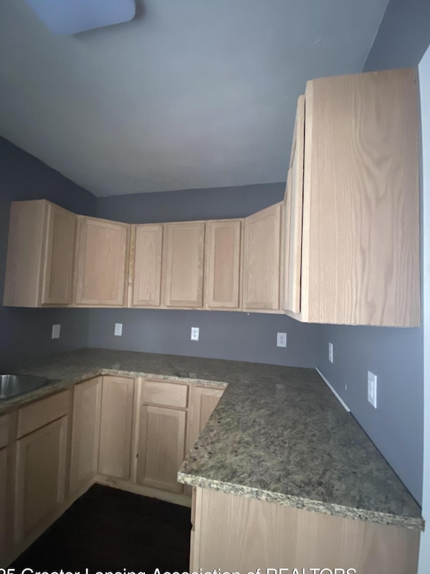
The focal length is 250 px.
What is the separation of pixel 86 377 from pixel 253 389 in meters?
1.20

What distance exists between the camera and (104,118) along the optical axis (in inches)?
60.1

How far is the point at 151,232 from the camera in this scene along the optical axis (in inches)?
90.2

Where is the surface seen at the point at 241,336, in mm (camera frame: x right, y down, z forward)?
(242, 459, 2306)

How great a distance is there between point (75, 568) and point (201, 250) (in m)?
2.11

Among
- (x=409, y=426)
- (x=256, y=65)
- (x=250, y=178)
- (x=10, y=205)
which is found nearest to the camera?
(x=409, y=426)

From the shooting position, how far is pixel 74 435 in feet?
5.60

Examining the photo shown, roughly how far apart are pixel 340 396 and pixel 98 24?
203cm

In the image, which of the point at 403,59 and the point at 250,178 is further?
the point at 250,178

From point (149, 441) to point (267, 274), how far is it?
4.99 feet

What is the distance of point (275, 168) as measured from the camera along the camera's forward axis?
2.07 metres

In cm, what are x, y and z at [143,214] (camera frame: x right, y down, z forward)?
(-75, -76, 261)

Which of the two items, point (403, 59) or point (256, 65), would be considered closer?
point (403, 59)

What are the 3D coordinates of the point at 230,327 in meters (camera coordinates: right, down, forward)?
(0.14, 0.38, 2.34)

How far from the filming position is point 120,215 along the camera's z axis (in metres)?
2.67

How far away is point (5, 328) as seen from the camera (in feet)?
5.82

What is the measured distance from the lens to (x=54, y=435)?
1.54m

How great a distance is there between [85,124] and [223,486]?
80.2 inches

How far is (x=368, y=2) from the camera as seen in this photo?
2.93ft

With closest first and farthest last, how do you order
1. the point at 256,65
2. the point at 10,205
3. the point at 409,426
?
the point at 409,426 → the point at 256,65 → the point at 10,205

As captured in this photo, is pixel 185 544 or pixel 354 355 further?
pixel 185 544

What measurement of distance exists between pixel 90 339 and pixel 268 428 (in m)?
2.21

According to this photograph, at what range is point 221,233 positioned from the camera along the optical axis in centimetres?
210
